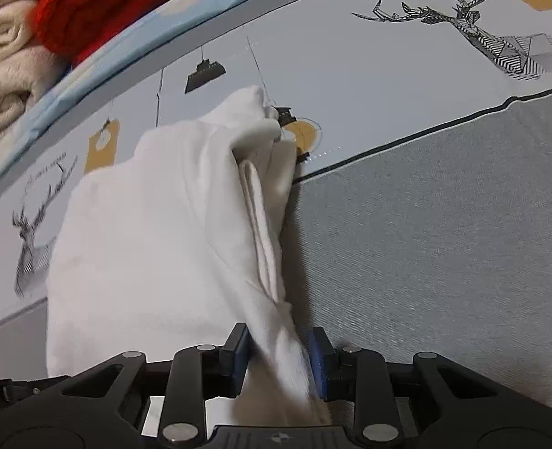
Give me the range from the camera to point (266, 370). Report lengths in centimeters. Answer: Point (266, 370) sits about 13.1 cm away.
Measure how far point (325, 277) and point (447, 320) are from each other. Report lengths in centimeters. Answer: Looks like 8.0 cm.
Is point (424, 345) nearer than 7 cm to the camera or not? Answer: No.
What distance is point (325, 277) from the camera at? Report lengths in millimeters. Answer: 209 mm or so.
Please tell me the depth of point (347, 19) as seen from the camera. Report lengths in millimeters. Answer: The depth is 343 mm.
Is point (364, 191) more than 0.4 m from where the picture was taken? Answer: No.
